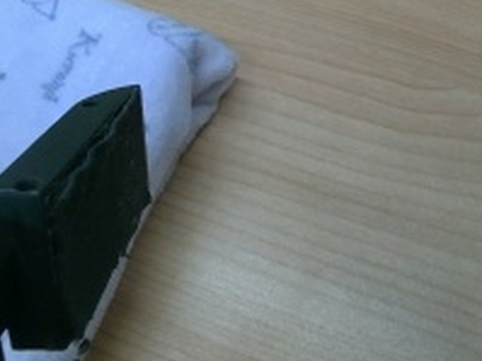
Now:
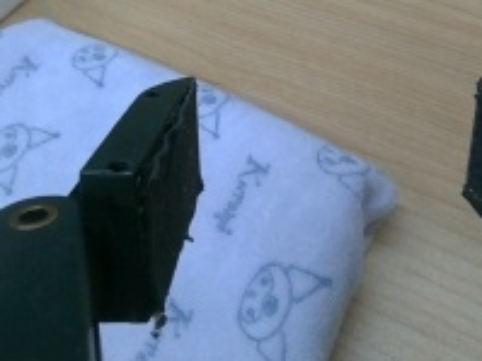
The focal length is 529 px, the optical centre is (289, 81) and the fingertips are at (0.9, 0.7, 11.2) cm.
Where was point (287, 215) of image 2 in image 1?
[111, 74]
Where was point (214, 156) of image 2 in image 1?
[48, 36]
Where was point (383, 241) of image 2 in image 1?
[227, 112]
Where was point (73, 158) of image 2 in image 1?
out of view
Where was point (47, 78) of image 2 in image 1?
out of view
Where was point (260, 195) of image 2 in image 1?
[88, 62]
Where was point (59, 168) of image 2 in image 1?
out of view
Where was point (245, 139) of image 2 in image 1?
[80, 16]
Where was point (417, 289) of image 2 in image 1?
[259, 152]
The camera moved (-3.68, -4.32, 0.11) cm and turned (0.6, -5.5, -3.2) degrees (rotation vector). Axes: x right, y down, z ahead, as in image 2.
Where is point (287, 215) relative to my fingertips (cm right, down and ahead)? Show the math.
In image 1: (111, 74)
Lens distortion: small
With the camera's turn undone = (111, 74) rotated by (-0.6, 5.5, 3.2) degrees = (166, 71)
Disparity in y = 71 - 215 = -144 px
Pixels from centre = 71 - 81 = -10 px
Depth = (focal length × move down - pixels from centre × move ahead) / disparity = (529 × (-4.32) - (-10) × 0.11) / (-144) = (-2285.28 - (-1.1)) / (-144) = -2284.18 / (-144) = 15.9 cm
Right of the camera = (x - centre x) × depth / focal length = (287 - 289) × 15.9 / 529 = -0.1 cm
Down from the camera = (y - centre y) × depth / focal length = (215 - 81) × 15.9 / 529 = 4.0 cm
Offset = (right, down, depth) - fingertips = (-0.1, 4.0, 15.9) - (0.9, 0.7, 11.2) = (-1.0, 3.3, 4.7) cm
Between the fingers? no
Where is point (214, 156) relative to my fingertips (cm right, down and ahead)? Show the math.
In image 1: (48, 36)
Lens distortion: small
With the camera's turn undone = (48, 36) rotated by (-0.6, 5.5, 3.2) degrees = (110, 32)
Disparity in y = 32 - 156 = -124 px
Pixels from centre = 32 - 81 = -49 px
Depth = (focal length × move down - pixels from centre × move ahead) / disparity = (529 × (-4.32) - (-49) × 0.11) / (-124) = (-2285.28 - (-5.39)) / (-124) = -2279.89 / (-124) = 18.4 cm
Right of the camera = (x - centre x) × depth / focal length = (214 - 289) × 18.4 / 529 = -2.6 cm
Down from the camera = (y - centre y) × depth / focal length = (156 - 81) × 18.4 / 529 = 2.6 cm
Offset = (right, down, depth) - fingertips = (-2.6, 2.6, 18.4) - (0.9, 0.7, 11.2) = (-3.5, 1.9, 7.2) cm
Between the fingers? no
